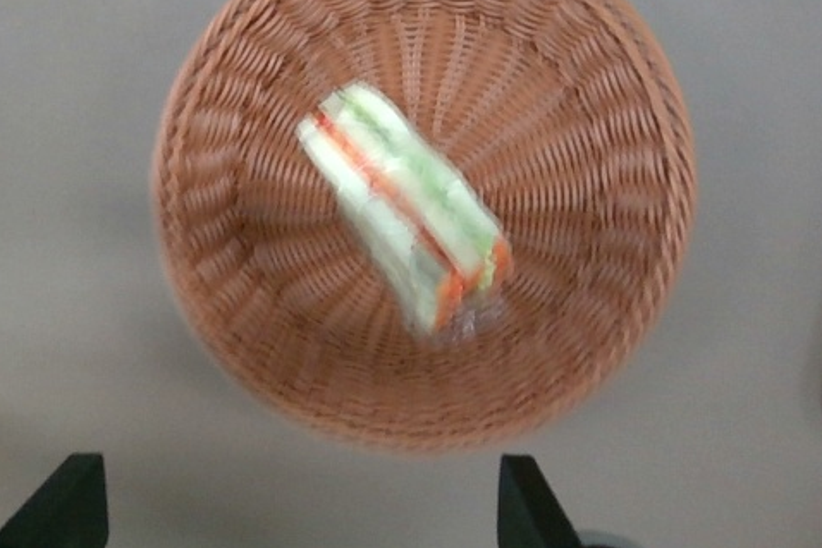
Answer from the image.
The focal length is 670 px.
Q1. Along the viewing direction, how far away is the basket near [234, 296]? Tell me briefly.
A1. Around 0.405 m.

Q2. how far left right up down to get on the sandwich
Tell me briefly.
A2. That's 0.037 m right and 0.045 m up.

Q3. How far must I translate sideways so my jaws align with the basket? Tell me briefly.
A3. My estimate is 0.061 m left.

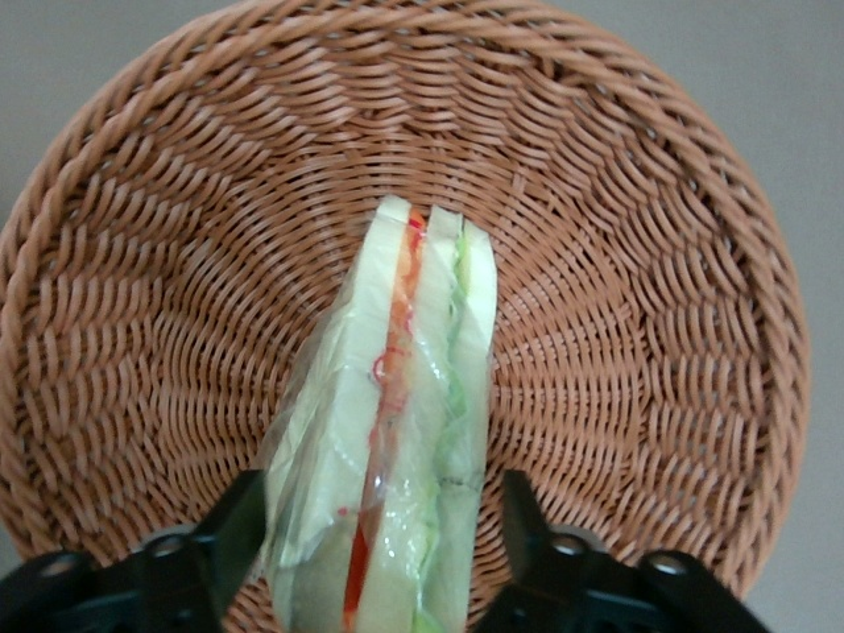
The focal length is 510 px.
Q4. Along the viewing direction, how far away is the sandwich near [410, 383]? Tell me briefly.
A4. Around 0.143 m.

Q5. how far left right up down to get on the sandwich near [410, 383]
Tell me briefly.
A5. That's 0.008 m right and 0.039 m up.

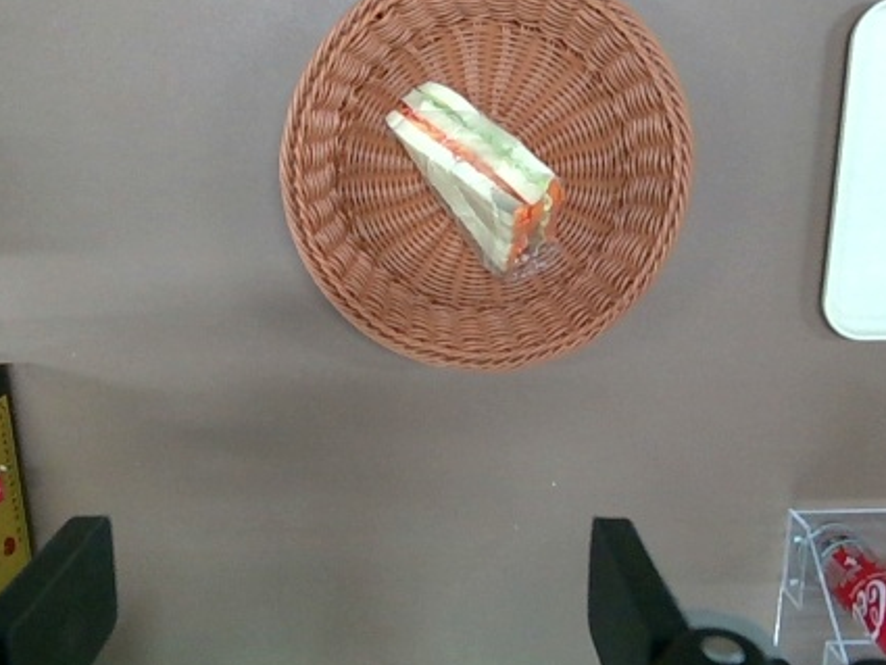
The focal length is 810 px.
Q6. Along the viewing direction, how far away is the sandwich? Tell me briefly.
A6. Around 0.528 m.

Q7. how far left right up down to get on the sandwich
Tell me briefly.
A7. That's 0.052 m right and 0.055 m up.

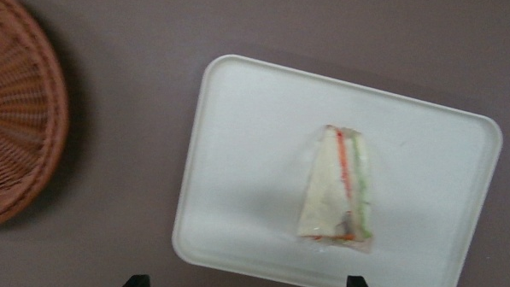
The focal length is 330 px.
Q8. Along the viewing direction, how far away is the sandwich? Tell me briefly.
A8. Around 0.423 m.

Q9. how far left right up down to get on the basket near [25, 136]
Tell me briefly.
A9. That's 0.286 m left and 0.058 m up.

